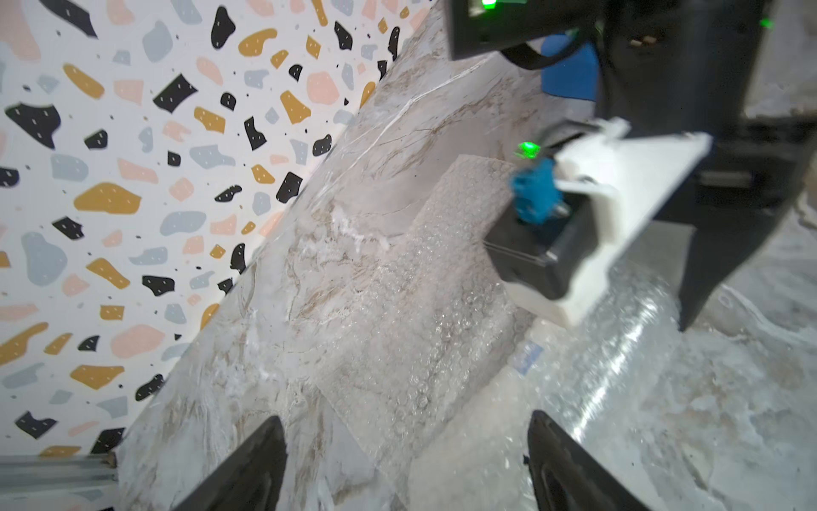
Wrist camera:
Q: By how much should the gripper move forward to bring its tips level with the bubble wrap @ <429, 334>? A rough figure will do. Say it as you would aloud.
A: sixteen centimetres
Q: The gripper must shift which way to line up with the bubble wrap @ <429, 334>, left or right?
A: right
